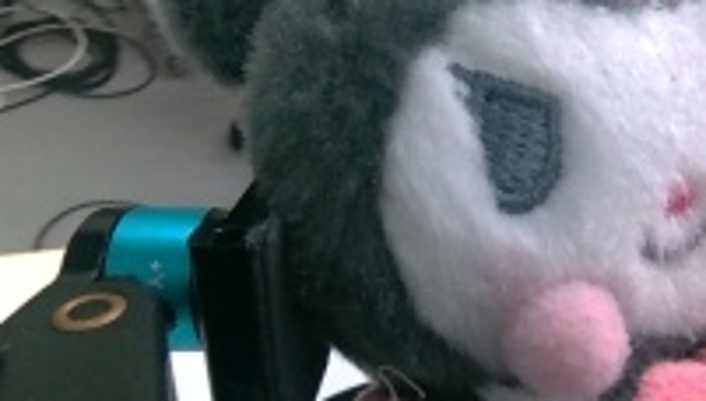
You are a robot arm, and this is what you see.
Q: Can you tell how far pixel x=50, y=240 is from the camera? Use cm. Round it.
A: about 116 cm
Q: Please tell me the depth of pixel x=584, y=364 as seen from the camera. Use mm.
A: about 65 mm
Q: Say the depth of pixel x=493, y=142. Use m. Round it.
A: about 0.07 m
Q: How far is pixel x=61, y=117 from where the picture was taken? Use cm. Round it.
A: about 136 cm
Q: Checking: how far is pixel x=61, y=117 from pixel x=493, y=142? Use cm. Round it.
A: about 139 cm
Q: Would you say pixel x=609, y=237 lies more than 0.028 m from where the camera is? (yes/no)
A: yes
